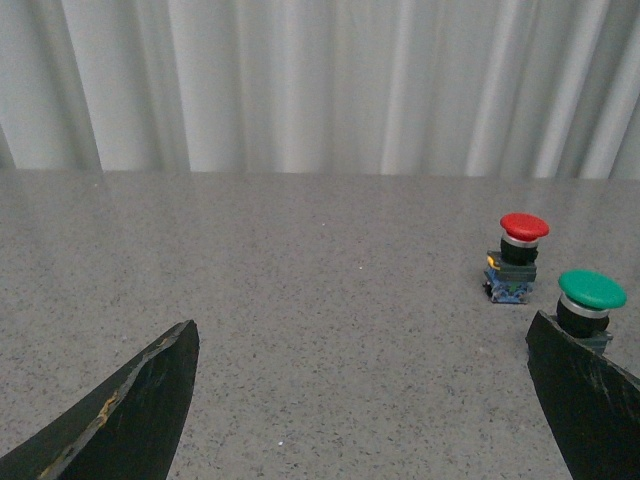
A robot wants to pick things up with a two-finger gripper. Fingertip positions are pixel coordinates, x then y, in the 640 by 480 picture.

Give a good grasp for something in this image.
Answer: [[531, 303], [631, 340]]

